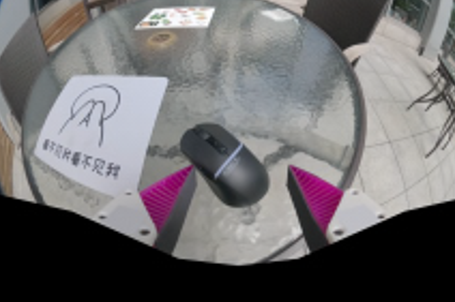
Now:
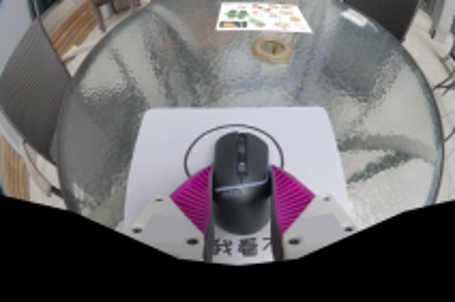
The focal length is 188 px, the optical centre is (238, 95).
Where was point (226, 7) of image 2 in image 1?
[155, 11]
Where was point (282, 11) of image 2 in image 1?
[195, 12]
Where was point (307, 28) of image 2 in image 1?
[206, 24]
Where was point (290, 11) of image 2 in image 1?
[203, 12]
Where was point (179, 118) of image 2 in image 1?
[82, 82]
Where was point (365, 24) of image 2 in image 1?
[286, 20]
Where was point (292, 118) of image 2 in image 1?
[139, 84]
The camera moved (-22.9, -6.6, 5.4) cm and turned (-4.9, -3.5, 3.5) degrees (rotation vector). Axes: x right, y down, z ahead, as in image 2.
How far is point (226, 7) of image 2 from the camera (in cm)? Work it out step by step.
Match in image 1: (155, 11)
Lens distortion: too large to triangulate
Depth by eye ≈ 46.7 cm
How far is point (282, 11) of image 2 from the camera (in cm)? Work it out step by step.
Match in image 1: (195, 12)
Lens distortion: too large to triangulate
Depth by eye ≈ 45.1 cm
